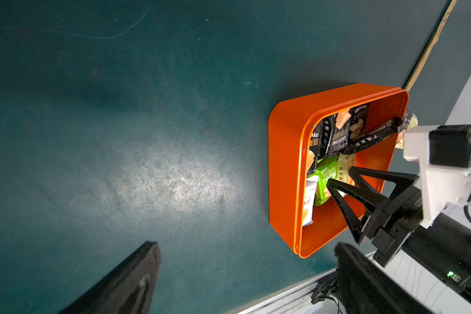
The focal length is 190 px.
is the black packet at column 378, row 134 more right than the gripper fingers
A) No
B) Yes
B

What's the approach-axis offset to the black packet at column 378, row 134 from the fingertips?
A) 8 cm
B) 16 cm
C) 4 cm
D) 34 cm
B

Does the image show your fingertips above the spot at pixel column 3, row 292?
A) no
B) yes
B

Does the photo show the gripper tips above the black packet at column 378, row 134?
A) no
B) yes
A

